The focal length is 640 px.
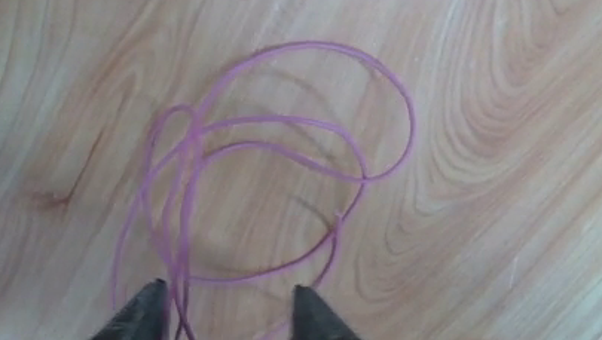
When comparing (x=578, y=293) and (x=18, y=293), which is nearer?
(x=18, y=293)

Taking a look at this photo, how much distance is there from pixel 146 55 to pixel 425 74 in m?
0.070

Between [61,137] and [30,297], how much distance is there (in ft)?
0.149

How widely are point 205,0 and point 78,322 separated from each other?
9.1 cm

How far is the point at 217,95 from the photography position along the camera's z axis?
154mm

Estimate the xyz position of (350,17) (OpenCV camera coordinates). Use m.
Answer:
(0.011, -0.036, 0.157)

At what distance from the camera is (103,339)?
0.328ft

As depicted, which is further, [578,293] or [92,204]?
[578,293]

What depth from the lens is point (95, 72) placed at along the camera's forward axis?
0.472 feet

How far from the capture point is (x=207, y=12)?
146 millimetres

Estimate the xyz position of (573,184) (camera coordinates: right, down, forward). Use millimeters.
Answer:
(79, 5, 197)

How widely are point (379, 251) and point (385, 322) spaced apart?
2.6 cm

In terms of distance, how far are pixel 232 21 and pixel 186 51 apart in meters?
0.012

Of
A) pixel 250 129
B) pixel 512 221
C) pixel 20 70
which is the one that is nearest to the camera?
pixel 20 70

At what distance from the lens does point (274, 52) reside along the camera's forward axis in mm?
155

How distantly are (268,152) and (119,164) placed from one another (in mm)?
37

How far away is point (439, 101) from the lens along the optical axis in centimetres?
17.3

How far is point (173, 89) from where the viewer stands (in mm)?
151

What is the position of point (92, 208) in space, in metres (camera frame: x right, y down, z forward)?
(-0.052, 0.010, 0.156)

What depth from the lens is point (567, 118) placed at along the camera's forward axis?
0.612ft

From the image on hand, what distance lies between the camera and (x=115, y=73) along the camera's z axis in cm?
14.5

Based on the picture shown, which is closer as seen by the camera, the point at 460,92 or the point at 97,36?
the point at 97,36

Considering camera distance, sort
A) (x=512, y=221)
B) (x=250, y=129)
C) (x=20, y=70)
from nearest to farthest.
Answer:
1. (x=20, y=70)
2. (x=250, y=129)
3. (x=512, y=221)
